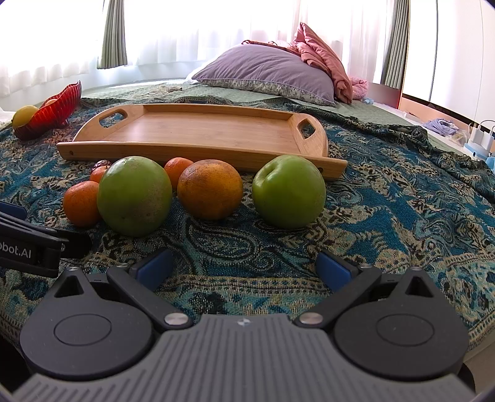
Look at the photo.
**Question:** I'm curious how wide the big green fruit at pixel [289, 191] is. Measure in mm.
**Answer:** around 54 mm

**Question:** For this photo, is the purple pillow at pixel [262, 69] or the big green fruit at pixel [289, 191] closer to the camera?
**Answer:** the big green fruit

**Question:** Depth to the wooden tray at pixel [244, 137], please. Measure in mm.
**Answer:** around 325 mm

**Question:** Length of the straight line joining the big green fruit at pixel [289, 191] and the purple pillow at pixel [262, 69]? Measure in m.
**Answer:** around 0.925 m

